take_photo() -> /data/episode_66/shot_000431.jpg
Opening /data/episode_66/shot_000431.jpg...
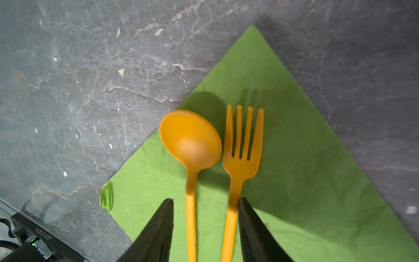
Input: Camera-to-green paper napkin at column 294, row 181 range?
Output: 9 centimeters
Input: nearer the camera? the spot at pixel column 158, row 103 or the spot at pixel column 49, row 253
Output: The spot at pixel column 158, row 103
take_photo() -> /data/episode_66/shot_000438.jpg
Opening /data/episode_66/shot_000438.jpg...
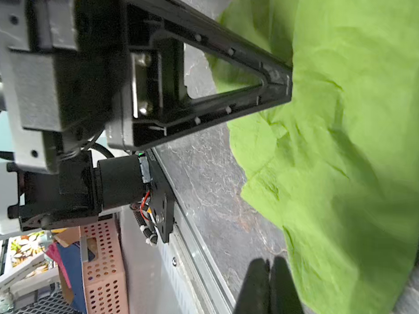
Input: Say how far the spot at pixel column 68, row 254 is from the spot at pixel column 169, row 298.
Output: 52 centimeters
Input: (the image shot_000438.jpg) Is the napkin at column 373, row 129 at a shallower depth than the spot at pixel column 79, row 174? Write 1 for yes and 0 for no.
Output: 1
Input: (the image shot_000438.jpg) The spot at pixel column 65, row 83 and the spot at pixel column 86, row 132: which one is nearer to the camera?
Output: The spot at pixel column 65, row 83
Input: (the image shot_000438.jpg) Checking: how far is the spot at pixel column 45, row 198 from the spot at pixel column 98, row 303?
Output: 50 centimeters
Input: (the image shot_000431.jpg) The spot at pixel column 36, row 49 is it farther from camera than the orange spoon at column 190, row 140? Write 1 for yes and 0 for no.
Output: 1
